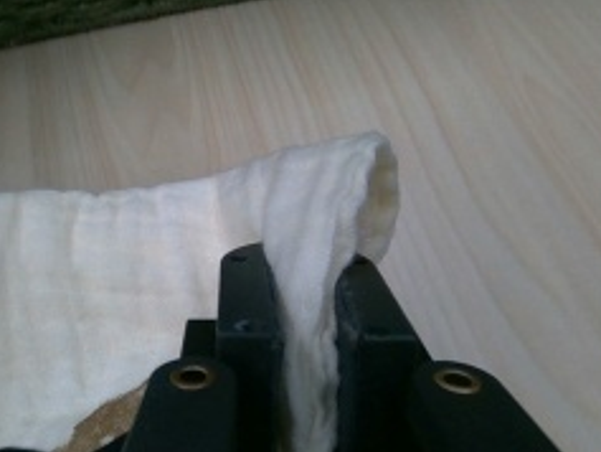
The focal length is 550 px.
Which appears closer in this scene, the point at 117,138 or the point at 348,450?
the point at 348,450

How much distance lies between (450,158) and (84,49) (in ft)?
0.61

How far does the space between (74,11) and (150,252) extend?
0.22 m

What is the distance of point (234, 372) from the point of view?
68 millimetres

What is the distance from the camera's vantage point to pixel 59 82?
10.23 inches

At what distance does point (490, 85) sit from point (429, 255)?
10.1 cm

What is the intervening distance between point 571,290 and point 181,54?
20.3cm

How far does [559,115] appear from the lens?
26.6 centimetres

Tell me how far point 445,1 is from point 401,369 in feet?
0.91

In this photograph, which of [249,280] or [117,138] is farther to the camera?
[117,138]

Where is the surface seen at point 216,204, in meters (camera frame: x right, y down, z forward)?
(-0.015, -0.004, 0.098)

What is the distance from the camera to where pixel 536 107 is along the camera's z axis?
0.877ft

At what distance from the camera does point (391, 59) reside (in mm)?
279

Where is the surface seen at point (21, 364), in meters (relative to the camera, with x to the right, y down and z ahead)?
(-0.046, 0.023, 0.085)

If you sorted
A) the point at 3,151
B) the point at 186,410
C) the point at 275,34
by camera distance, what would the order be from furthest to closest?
the point at 275,34 > the point at 3,151 > the point at 186,410

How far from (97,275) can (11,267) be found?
0.050 feet

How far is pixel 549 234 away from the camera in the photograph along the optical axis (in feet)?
0.76

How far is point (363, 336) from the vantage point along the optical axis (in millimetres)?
68

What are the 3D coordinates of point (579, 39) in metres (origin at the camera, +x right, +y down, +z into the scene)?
(0.137, -0.092, 0.294)

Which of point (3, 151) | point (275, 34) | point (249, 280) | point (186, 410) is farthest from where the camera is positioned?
point (275, 34)

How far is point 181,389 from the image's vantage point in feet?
0.20

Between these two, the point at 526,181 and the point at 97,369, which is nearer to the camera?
the point at 97,369

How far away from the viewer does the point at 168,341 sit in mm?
87
